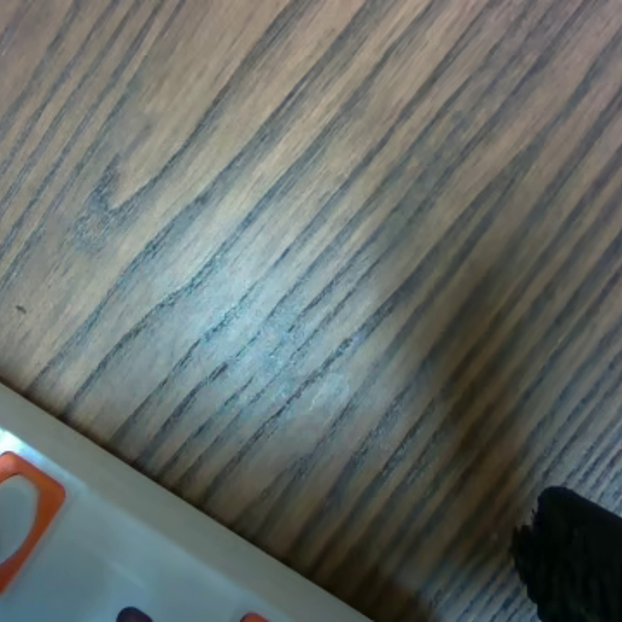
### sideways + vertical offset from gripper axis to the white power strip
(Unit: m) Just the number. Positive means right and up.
(-0.023, -0.010)

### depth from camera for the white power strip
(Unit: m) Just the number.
0.098

